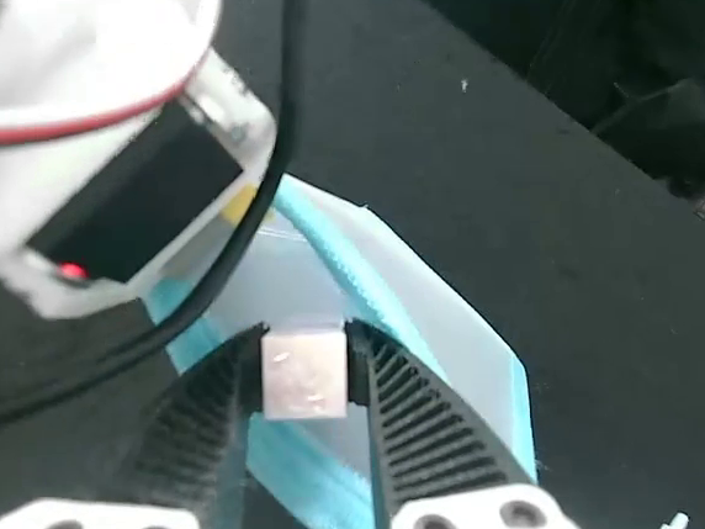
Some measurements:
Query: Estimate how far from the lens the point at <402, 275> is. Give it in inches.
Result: The camera is 12.2in from the point at <402, 275>.
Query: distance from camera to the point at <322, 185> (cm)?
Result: Looks like 33.2cm.
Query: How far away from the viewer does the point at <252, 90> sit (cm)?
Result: Approximately 35.6cm.
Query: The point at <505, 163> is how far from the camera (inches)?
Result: Around 14.8in.
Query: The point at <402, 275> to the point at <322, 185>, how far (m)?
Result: Somewhere around 0.073m.
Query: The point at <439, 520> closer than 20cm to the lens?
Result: yes
